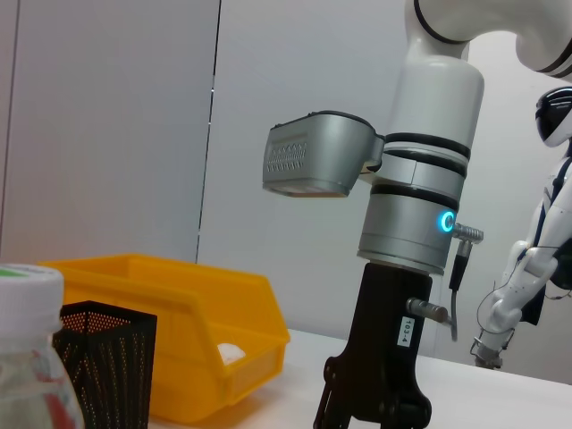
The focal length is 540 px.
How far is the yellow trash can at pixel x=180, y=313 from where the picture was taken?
18.6 in
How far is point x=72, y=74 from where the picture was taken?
24.4 in
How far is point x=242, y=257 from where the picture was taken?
35.7 in
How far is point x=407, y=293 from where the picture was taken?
14.3 in
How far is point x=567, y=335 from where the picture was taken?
84.8 in
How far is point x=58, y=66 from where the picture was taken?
23.7 in
